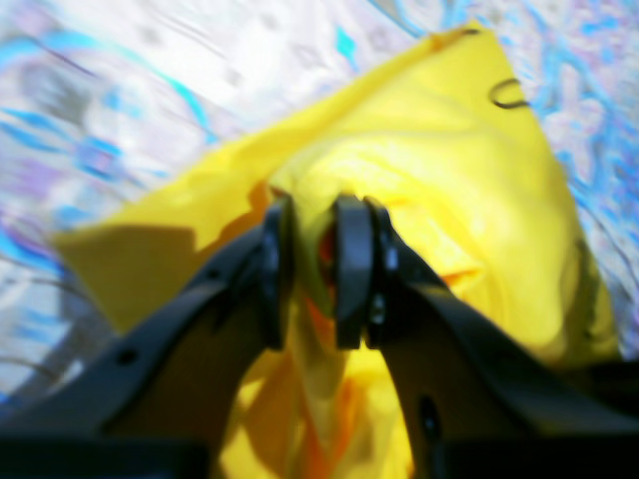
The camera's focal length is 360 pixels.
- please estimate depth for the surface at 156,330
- roughly 6.9 cm
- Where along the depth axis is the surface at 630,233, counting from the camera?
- roughly 31.6 cm
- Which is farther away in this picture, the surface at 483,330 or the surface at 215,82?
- the surface at 215,82
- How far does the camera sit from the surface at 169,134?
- roughly 15.0 cm
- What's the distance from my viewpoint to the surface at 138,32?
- roughly 14.5 cm
